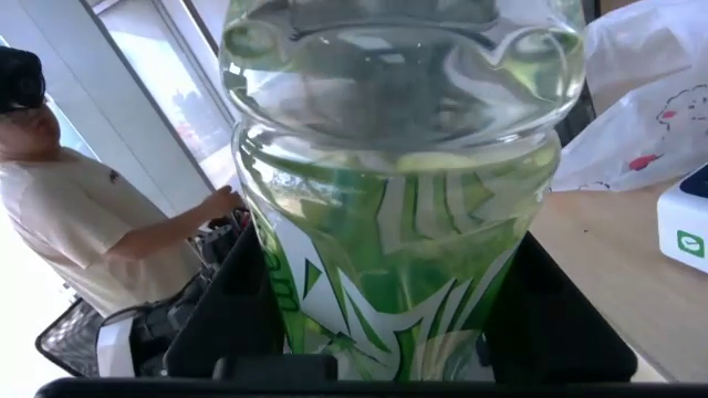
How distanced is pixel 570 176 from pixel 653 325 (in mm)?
183

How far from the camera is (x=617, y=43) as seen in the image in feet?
1.720

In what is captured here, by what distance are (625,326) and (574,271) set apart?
0.070m

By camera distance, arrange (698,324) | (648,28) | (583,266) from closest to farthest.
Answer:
1. (698,324)
2. (583,266)
3. (648,28)

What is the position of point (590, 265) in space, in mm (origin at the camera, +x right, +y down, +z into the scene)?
(209, 57, 314)

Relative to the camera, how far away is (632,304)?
0.264 metres

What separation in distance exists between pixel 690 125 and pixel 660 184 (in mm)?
60

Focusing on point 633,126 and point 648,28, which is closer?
point 633,126

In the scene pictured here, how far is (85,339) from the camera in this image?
1340mm

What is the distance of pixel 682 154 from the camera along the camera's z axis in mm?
345

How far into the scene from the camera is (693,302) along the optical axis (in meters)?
0.242

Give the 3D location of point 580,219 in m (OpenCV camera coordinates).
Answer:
(0.235, 0.019, 0.369)

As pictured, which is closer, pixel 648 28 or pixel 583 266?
pixel 583 266

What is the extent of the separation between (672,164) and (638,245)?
109mm

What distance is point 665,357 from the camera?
0.740ft

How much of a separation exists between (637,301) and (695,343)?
0.144ft

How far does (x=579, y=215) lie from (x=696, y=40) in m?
0.263

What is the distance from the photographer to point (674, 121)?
0.345m

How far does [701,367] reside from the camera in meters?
0.212

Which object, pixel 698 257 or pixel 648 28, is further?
pixel 648 28

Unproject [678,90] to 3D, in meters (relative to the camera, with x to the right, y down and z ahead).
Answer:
(0.317, -0.107, 0.346)

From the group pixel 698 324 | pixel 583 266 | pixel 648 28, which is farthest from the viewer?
pixel 648 28

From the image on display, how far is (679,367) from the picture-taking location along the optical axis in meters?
0.217
